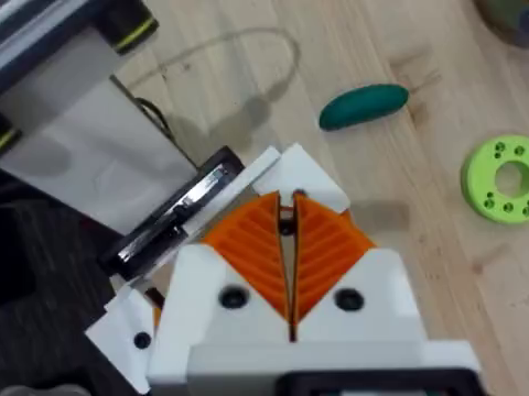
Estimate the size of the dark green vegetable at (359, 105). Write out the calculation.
Real size ≈ 8.9 cm
Opposite edges: (319, 116), (408, 92)
Size in pixels = sqrt((408 - 319)^2 + (116 - 92)^2) = 92 px
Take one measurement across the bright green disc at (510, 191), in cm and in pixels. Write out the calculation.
Real size ≈ 8.6 cm
Opposite edges: (510, 135), (510, 223)
Size in pixels = 223 - 135 = 88 px
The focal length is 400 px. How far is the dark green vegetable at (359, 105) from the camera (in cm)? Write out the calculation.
Depth = focal length * real size / size in pixels = 400 * 8.9 / 92 = 38.7 cm
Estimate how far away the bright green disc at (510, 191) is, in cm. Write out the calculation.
Depth = focal length * real size / size in pixels = 400 * 8.6 / 88 = 39.1 cm
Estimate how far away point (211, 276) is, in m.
0.125
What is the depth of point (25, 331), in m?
1.340
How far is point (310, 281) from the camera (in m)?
0.122
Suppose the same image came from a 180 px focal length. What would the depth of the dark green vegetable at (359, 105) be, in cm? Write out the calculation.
Depth = focal length * real size / size in pixels = 180 * 8.9 / 92 = 17.4 cm
